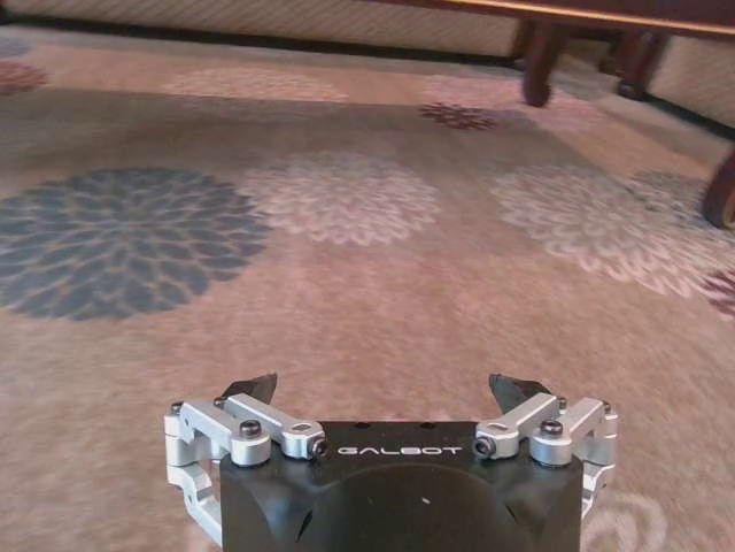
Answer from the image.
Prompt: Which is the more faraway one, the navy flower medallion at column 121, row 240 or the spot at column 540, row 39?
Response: The spot at column 540, row 39 lies farther out.

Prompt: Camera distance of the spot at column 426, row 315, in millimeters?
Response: 561 millimeters.

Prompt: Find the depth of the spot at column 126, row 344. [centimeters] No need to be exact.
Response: Estimated at 47 centimeters.

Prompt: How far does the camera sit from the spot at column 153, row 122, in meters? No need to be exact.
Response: Roughly 0.92 meters from the viewpoint.

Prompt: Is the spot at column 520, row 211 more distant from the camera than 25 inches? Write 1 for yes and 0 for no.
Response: 1

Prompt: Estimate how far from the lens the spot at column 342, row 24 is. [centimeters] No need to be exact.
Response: The camera is 154 centimeters from the spot at column 342, row 24.

